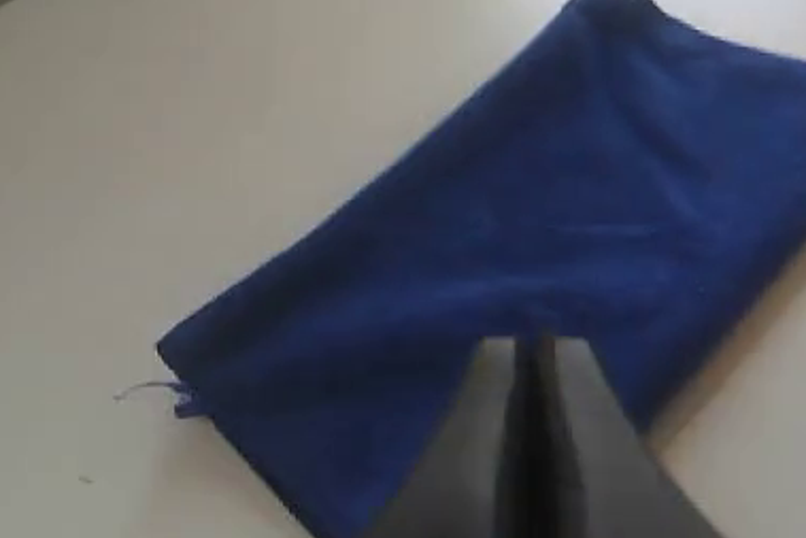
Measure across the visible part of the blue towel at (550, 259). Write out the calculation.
Real size ≈ 29.1 cm
Opposite edges: (275, 489), (792, 60)
Apparent size = √((792 − 275)² + (489 − 60)²) = 672 px
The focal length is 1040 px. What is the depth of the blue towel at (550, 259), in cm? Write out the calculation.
Distance = focal length × real size / apparent size = 1040 × 29.1 / 672 = 45.0 cm
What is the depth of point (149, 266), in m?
0.48
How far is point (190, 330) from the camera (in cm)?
41.3
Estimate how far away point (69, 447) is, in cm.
41.9
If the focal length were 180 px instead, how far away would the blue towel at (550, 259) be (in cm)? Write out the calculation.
Distance = focal length × real size / apparent size = 180 × 29.1 / 672 = 7.8 cm
